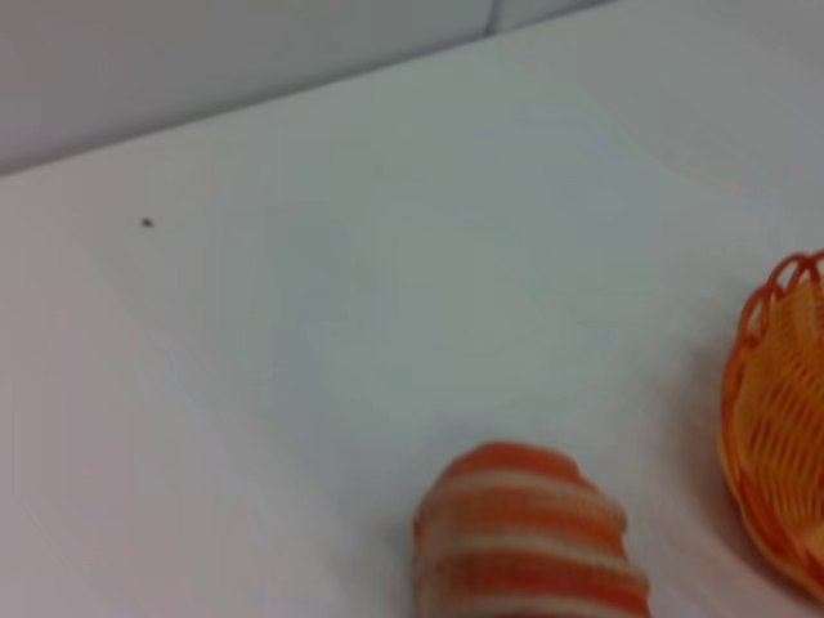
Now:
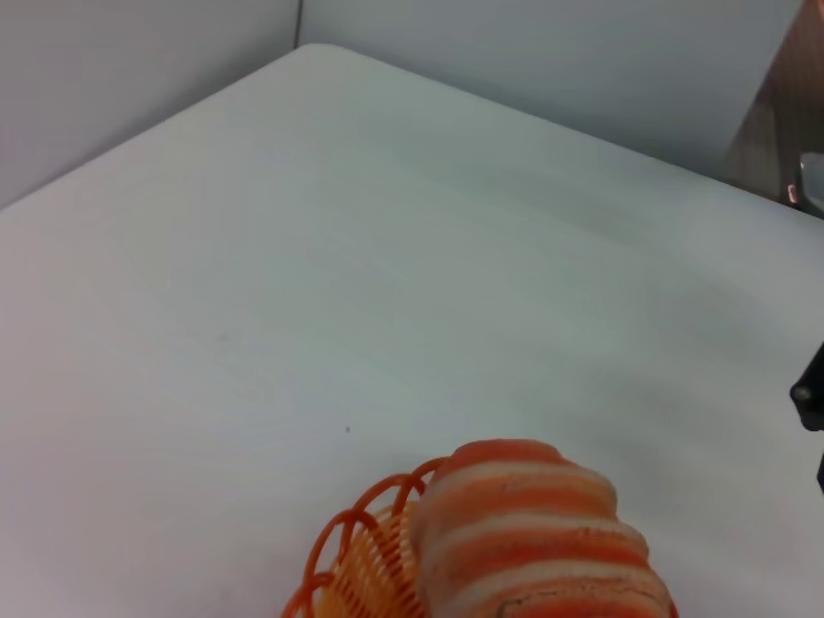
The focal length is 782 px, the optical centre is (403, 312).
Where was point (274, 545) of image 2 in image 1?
[705, 295]
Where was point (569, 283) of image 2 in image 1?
out of view
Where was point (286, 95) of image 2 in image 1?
out of view
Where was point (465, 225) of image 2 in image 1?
out of view
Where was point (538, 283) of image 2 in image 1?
out of view
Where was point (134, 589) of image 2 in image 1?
[597, 285]
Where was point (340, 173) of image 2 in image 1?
[777, 60]
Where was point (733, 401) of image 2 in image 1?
out of view
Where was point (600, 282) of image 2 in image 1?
out of view
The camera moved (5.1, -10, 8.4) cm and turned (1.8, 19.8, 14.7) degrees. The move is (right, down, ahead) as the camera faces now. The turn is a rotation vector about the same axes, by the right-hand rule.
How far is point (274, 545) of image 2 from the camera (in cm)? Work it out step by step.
In image 1: (705, 295)
Lens distortion: small
Corrected for the turn = (705, 295) rotated by (-1.8, -19.8, -14.7) degrees = (414, 282)
Shift in y = 282 - 545 = -263 px
Pixels from centre = 282 - 312 = -30 px
Depth = (focal length * move down - pixels from centre * move ahead) / shift = (782 * (-10) - (-30) * 8.4) / (-263) = (-7820 - (-252)) / (-263) = -7568 / (-263) = 28.8 cm
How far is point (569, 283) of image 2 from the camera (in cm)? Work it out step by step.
In image 1: out of view, so can't triangulate
Estimated depth: about 47.5 cm
